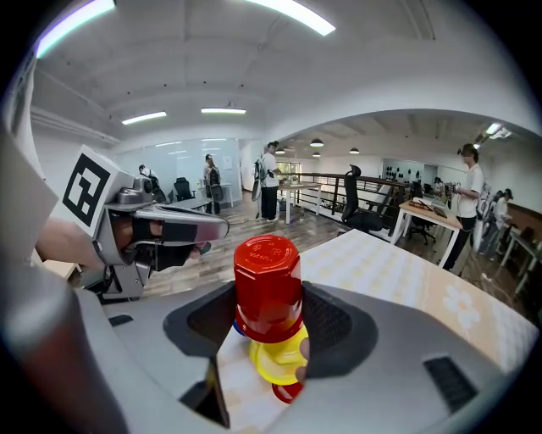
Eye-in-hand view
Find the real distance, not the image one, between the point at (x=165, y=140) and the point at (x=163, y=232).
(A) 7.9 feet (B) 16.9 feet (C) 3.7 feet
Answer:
B
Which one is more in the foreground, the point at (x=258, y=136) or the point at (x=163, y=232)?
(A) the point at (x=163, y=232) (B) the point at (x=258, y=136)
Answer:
A
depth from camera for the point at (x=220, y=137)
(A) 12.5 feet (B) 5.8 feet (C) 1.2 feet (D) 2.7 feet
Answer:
A
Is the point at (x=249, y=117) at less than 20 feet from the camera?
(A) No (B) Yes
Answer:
B
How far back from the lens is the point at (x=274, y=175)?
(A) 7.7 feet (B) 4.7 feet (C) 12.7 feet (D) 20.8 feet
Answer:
A
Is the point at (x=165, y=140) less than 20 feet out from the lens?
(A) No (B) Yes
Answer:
B
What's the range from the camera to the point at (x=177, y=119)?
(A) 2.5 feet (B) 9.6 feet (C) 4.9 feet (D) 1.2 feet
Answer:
B
